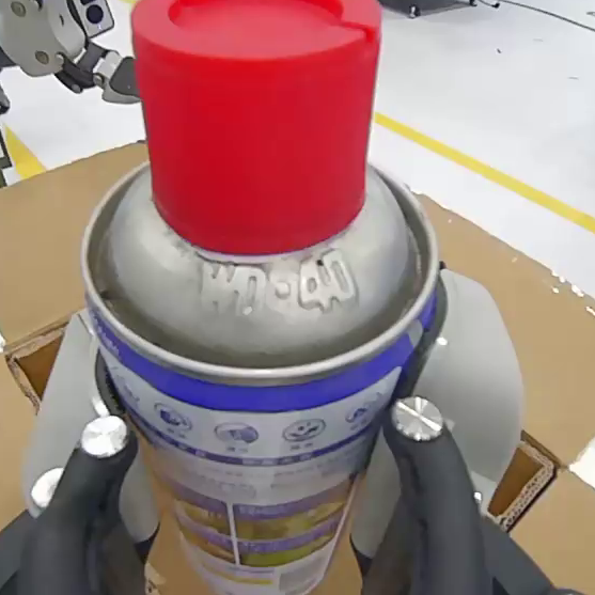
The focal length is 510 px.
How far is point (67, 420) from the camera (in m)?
0.092
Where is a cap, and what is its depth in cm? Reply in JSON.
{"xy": [254, 105], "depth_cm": 5.9}
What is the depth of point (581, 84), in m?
2.621
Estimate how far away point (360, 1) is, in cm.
6.6
